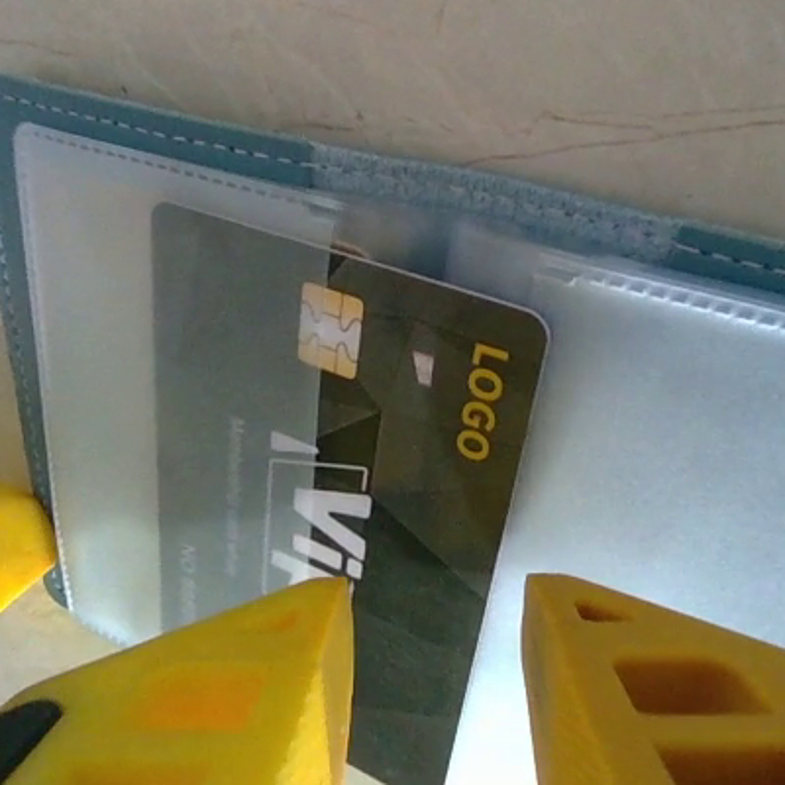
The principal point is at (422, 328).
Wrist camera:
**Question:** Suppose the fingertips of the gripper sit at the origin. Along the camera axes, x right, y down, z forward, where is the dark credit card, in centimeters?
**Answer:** (-1.1, -2.7, 0.4)

